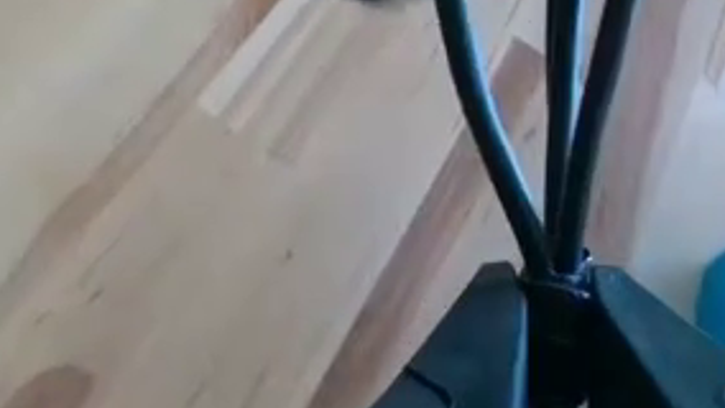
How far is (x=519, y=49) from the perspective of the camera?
1.179ft

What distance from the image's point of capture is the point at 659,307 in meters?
0.088

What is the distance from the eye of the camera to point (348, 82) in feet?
1.074

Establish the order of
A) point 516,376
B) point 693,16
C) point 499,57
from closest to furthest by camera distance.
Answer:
point 516,376 → point 499,57 → point 693,16

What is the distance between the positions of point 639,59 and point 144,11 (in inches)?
8.70

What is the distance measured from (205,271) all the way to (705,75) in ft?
0.850

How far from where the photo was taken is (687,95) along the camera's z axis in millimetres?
380

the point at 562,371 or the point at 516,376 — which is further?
the point at 562,371

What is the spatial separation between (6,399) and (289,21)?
0.164m

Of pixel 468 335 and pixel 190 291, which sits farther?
pixel 190 291

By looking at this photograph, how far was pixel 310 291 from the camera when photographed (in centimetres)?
29.2

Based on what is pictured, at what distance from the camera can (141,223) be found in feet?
0.933

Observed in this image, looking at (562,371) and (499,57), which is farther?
(499,57)

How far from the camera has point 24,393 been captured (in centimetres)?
25.6

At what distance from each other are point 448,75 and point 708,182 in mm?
133

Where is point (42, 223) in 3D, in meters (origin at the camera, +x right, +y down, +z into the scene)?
(-0.098, 0.005, 0.275)

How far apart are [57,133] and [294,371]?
0.362ft

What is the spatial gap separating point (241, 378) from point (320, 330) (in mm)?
30

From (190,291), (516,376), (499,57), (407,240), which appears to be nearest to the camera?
(516,376)

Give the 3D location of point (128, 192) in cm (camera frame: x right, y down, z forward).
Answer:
(-7.5, -0.4, 28.6)

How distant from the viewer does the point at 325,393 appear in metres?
0.280

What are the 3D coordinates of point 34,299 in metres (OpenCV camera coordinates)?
(-0.097, 0.028, 0.267)

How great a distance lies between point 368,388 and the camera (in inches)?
11.21
